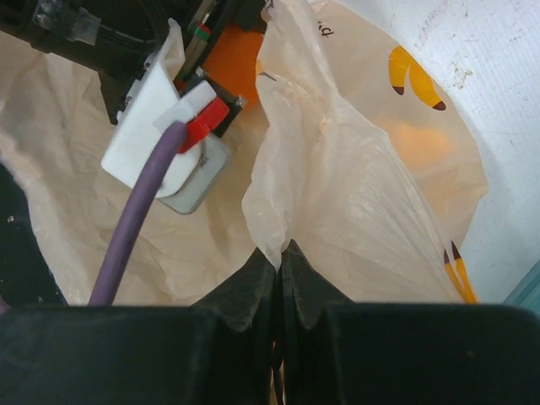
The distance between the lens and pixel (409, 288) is 6.5 in.
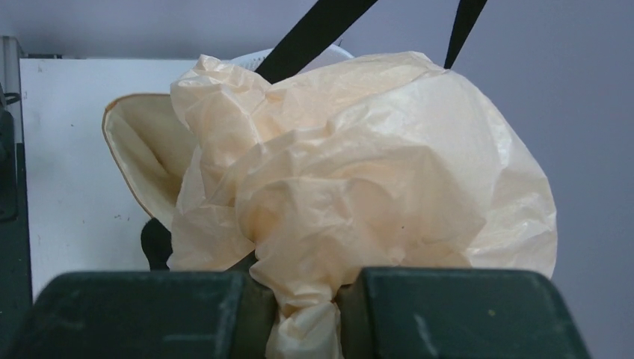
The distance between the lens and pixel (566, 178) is 21.1 in.
